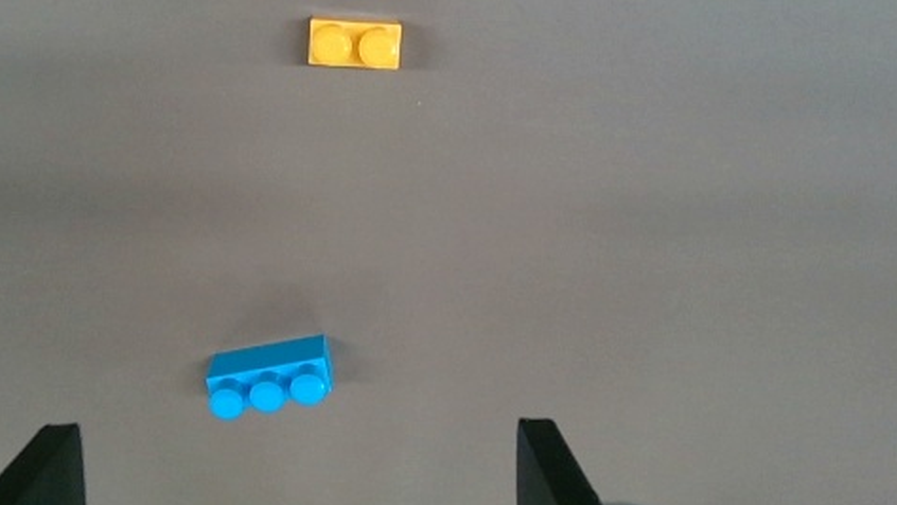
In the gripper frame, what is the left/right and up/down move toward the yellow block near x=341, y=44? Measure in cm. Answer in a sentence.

The in-plane displacement from the gripper axis to the yellow block near x=341, y=44 amounts to 0.4 centimeters right and 11.0 centimeters up.

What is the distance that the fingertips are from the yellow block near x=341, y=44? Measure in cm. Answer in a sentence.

The distance separating the yellow block near x=341, y=44 from the fingertips is 36.6 centimeters.

